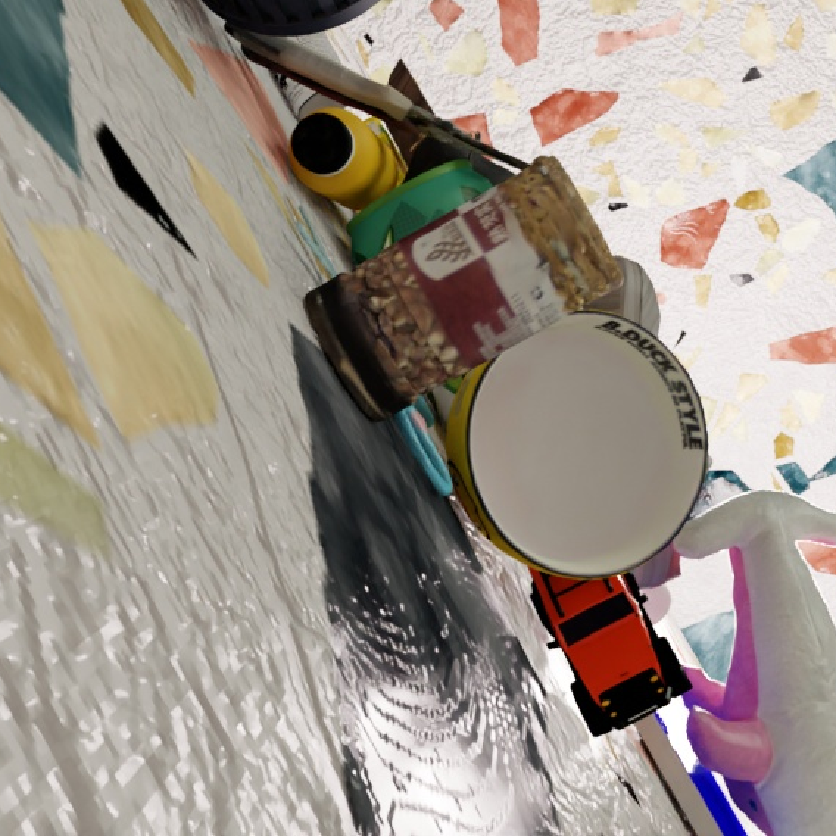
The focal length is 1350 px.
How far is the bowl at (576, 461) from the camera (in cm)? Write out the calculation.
Edge pixels: (580, 312), (580, 579)
True size parallel to the image plane ≈ 12.1 cm
Size in the image = 579 - 312 = 267 px
Depth = focal length * true size / size in the image = 1350 * 12.1 / 267 = 61.2 cm
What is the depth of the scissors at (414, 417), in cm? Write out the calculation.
Edge pixels: (305, 222), (445, 497)
True size parallel to the image plane ≈ 13.2 cm
Size in the image = sqrt((445 - 305)^2 + (497 - 222)^2) = 309 px
Depth = focal length * true size / size in the image = 1350 * 13.2 / 309 = 57.7 cm
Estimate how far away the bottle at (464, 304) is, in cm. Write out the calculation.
Edge pixels: (332, 368), (592, 216)
True size parallel to the image plane ≈ 11.1 cm
Size in the image = sqrt((592 - 332)^2 + (368 - 216)^2) = 301 px
Depth = focal length * true size / size in the image = 1350 * 11.1 / 301 = 49.8 cm
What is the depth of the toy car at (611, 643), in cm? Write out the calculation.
Edge pixels: (535, 568), (612, 731)
True size parallel to the image plane ≈ 8.3 cm
Size in the image = sqrt((612 - 535)^2 + (731 - 568)^2) = 180 px
Depth = focal length * true size / size in the image = 1350 * 8.3 / 180 = 62.3 cm
